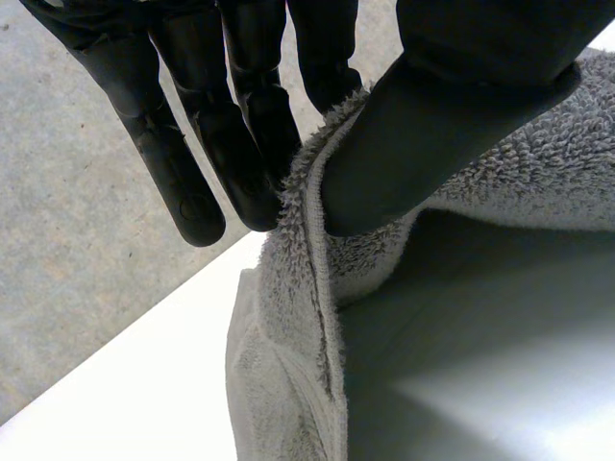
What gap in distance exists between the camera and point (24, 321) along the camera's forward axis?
0.598m

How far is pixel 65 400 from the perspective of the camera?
557 mm

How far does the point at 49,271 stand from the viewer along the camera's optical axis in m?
0.610

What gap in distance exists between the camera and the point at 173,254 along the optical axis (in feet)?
2.288

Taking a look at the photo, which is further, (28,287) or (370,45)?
(370,45)

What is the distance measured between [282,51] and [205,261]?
1.503 feet

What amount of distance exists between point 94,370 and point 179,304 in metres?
0.160

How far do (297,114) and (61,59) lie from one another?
0.425m

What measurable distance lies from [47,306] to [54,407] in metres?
0.157

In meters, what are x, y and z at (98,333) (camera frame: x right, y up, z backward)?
(-0.362, -0.173, -0.646)

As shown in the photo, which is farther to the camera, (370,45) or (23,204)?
(370,45)

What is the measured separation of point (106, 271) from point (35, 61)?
35.1cm

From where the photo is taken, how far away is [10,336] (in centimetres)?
59.0

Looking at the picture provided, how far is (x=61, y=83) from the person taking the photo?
1.992 feet

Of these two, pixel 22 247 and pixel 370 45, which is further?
pixel 370 45

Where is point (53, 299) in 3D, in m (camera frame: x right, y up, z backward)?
(-0.419, -0.108, -0.614)

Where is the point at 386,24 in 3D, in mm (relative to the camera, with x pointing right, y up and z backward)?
(186, 498, -890)

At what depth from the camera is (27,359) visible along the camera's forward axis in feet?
1.974

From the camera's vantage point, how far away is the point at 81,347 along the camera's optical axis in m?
0.635

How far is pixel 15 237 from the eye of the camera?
58.8 cm

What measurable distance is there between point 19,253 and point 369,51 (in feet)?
2.633
